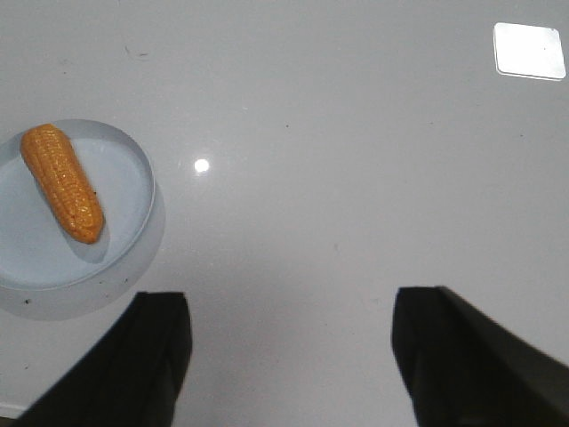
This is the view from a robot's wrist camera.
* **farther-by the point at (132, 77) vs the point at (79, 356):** 13.7cm.
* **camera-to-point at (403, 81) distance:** 51.9cm.
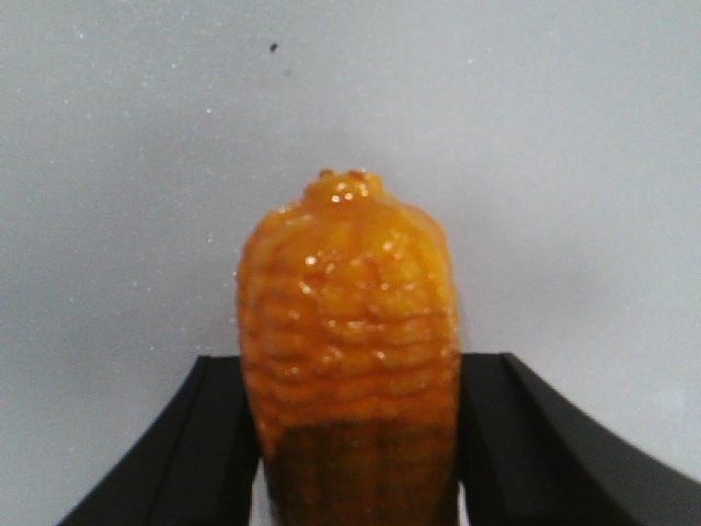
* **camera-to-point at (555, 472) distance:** 8.2cm.
